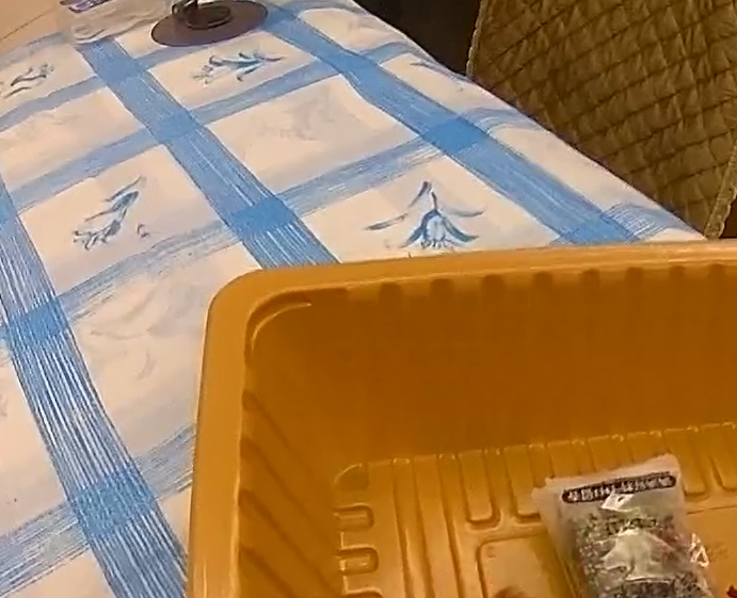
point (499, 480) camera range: 26.0 centimeters.
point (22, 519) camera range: 26.3 centimeters.
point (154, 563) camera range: 24.6 centimeters.
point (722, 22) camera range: 70.2 centimeters.
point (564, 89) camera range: 91.0 centimeters.
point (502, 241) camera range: 35.6 centimeters.
